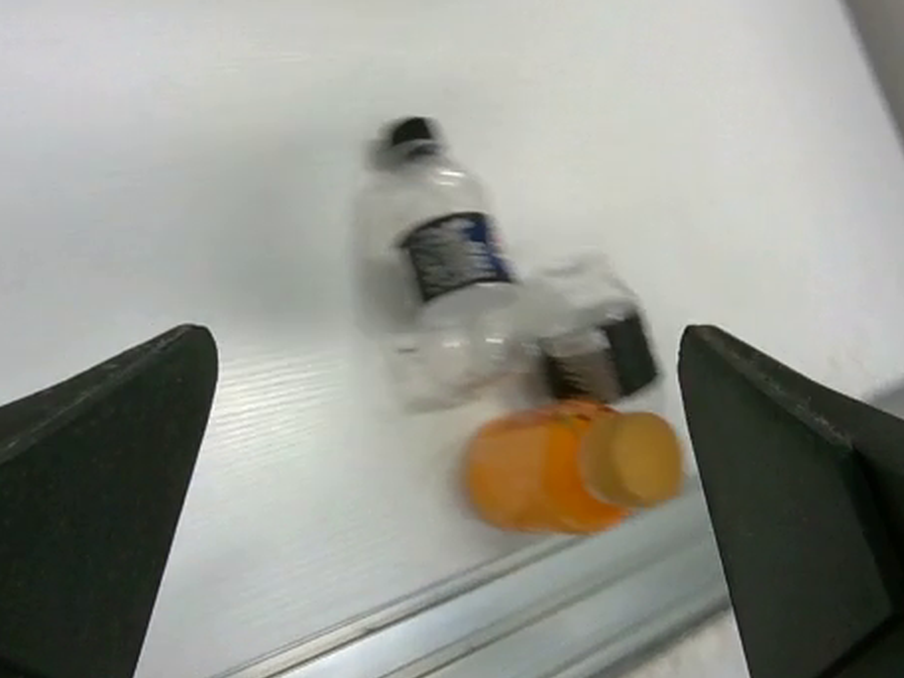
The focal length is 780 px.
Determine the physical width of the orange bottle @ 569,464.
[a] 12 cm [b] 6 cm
b
